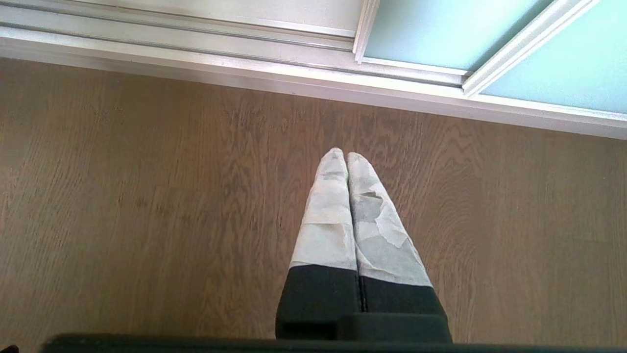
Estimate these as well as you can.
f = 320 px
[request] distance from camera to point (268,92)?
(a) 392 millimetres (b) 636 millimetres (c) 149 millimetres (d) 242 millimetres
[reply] b
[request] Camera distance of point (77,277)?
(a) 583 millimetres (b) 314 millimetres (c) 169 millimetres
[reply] a
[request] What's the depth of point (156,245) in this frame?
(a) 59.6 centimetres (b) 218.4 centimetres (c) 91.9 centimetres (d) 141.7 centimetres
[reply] a
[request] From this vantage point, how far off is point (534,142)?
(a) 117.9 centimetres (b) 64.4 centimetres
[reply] b
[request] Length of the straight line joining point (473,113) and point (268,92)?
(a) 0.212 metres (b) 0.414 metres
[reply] b
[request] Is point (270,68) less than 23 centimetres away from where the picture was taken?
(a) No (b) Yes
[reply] a
